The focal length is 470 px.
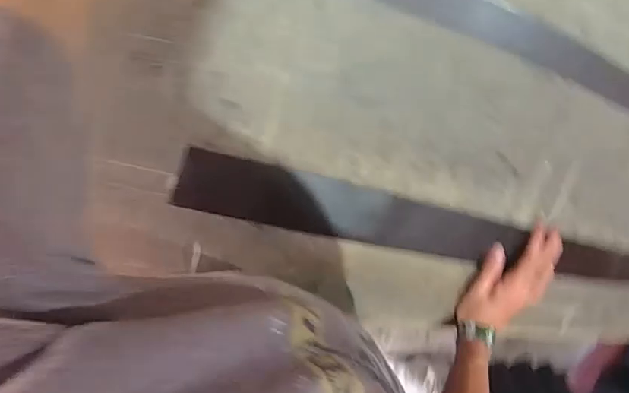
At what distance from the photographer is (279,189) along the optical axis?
18.30 inches

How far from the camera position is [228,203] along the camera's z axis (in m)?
0.46

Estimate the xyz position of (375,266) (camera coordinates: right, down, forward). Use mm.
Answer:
(73, 81, 541)

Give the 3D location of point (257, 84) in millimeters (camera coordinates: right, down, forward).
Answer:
(-50, -102, 415)

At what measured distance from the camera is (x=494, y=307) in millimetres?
560

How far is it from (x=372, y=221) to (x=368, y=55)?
17.8cm

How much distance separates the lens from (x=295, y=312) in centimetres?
27.3

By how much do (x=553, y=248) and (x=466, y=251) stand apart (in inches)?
5.23

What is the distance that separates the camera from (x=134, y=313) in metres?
0.18

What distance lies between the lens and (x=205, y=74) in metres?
0.41

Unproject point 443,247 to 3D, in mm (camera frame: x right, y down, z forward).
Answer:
(156, 60, 542)

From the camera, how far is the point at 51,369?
0.400ft

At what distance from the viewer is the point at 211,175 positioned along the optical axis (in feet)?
1.46

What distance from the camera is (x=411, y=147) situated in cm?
47.2
